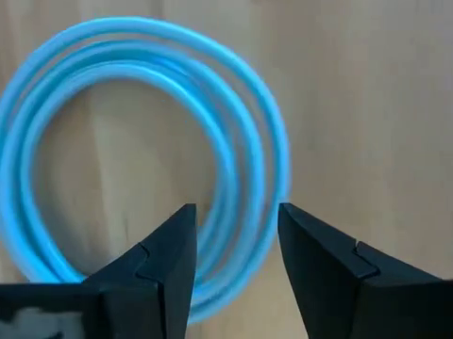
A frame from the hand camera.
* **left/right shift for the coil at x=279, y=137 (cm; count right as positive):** +1.9
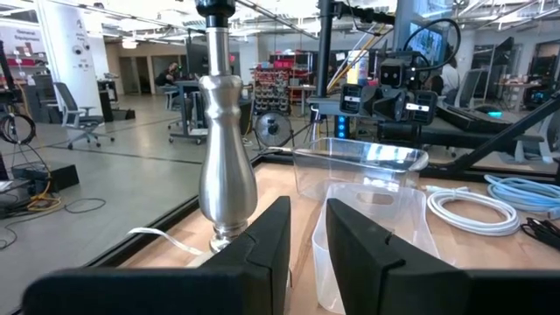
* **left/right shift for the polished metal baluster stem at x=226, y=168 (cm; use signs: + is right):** -6.4
